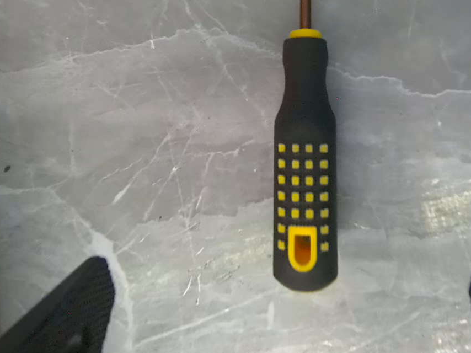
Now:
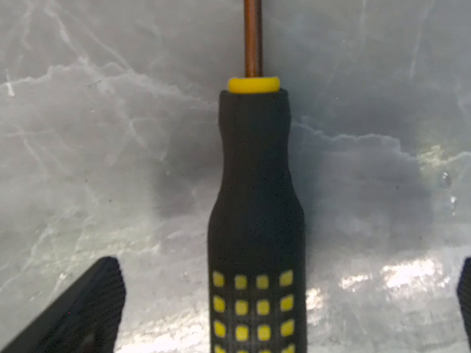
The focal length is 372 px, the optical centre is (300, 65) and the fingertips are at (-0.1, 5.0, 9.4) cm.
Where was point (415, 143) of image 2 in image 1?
[413, 82]
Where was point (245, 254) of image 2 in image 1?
[298, 132]
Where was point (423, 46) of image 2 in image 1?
[417, 17]
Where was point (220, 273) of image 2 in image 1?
[282, 143]
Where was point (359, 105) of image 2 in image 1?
[374, 56]
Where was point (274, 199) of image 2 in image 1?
[317, 102]
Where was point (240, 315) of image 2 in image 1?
[294, 169]
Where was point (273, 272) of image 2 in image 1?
[316, 143]
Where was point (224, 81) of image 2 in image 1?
[286, 35]
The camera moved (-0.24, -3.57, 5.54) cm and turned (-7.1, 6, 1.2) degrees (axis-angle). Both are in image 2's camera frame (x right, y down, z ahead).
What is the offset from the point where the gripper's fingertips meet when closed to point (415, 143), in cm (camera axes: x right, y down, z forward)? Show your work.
Match in image 1: (413, 82)
Lens distortion: small
Corrected for the turn = (413, 82) rotated by (7.1, -6, -1.2) degrees = (372, 34)
Disparity in y = 34 - 143 = -109 px
Pixels from centre = 34 - 65 = -31 px
Depth = (focal length * move down - pixels from centre * move ahead) / disparity = (372 * (-3.57) - (-31) * 5.54) / (-109) = (-1328.04 - (-171.74)) / (-109) = -1156.3 / (-109) = 10.6 cm
Right of the camera = (x - centre x) * depth / focal length = (415 - 300) * 10.6 / 372 = 3.3 cm
Down from the camera = (y - centre y) * depth / focal length = (143 - 65) * 10.6 / 372 = 2.2 cm
From the fingertips = (right, down, depth) - fingertips = (3.3, 2.2, 10.6) - (-0.1, 5.0, 9.4) = (3.4, -2.8, 1.2) cm
Between the fingers? no
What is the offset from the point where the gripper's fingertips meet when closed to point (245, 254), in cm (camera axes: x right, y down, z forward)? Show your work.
Match in image 1: (298, 132)
Lens distortion: small
Corrected for the turn = (298, 132) rotated by (7.1, -6, -1.2) degrees = (260, 86)
Disparity in y = 86 - 254 = -168 px
Pixels from centre = 86 - 65 = 21 px
Depth = (focal length * move down - pixels from centre * move ahead) / disparity = (372 * (-3.57) - 21 * 5.54) / (-168) = (-1328.04 - 116.34) / (-168) = -1444.38 / (-168) = 8.6 cm
Right of the camera ≈ -1.3 cm
Down from the camera ≈ 4.1 cm
From the fingertips = (right, down, depth) - fingertips = (-1.3, 4.1, 8.6) - (-0.1, 5.0, 9.4) = (-1.2, -0.9, -0.8) cm
Between the fingers? maybe
